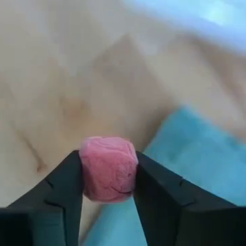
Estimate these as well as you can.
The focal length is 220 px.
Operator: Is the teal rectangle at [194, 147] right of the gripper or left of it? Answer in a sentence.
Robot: The lateral correction needed for the teal rectangle at [194, 147] is to the right.
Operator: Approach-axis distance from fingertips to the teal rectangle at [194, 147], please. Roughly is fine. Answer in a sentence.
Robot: Along the tool axis, the teal rectangle at [194, 147] sits beyond the tool tip by 1 inch.
